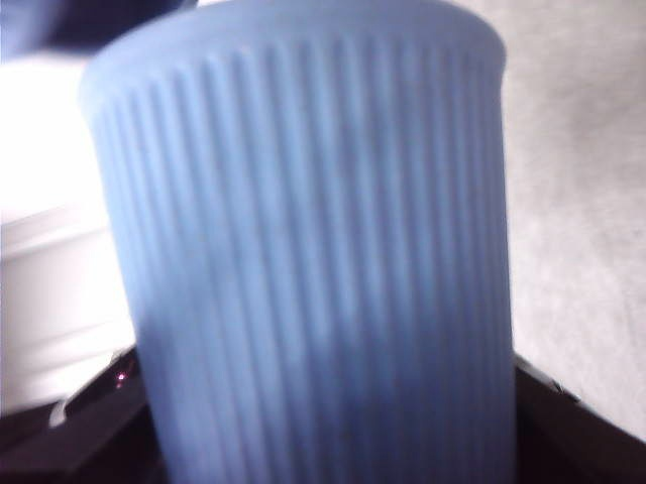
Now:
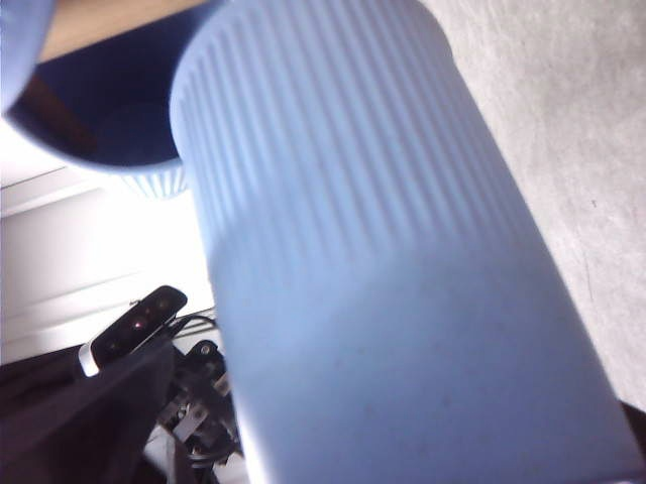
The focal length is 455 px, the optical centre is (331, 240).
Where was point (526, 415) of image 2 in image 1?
on the gripper
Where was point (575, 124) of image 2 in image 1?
[613, 147]
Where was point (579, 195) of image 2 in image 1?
[618, 225]
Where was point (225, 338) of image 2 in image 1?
moved
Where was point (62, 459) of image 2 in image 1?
on the gripper
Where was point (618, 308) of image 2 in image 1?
out of view
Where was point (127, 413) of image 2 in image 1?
on the gripper
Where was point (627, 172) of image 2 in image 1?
out of view
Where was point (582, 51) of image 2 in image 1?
[623, 66]
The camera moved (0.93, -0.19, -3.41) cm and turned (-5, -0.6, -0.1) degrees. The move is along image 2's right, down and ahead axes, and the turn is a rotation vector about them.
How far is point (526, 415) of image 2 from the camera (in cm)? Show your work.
Match in image 1: it moves with the camera, so can't triangulate
Depth by eye ≈ 6.6 cm
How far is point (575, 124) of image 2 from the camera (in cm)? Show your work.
Match in image 1: (613, 147)
Lens distortion: small
With the camera's turn undone = (613, 147) rotated by (5, 0.6, 0.1) degrees = (626, 105)
Disparity in x = 626 − 575 = 51 px
Pixels from centre = 626 − 331 = 295 px
Depth = (focal length × move right − pixels from centre × move ahead) ÷ disparity = (455 × 0.93 − 295 × (-3.41)) ÷ 51 = (423.15 − (-1005.95)) ÷ 51 = 1429.1 ÷ 51 = 28.0 cm
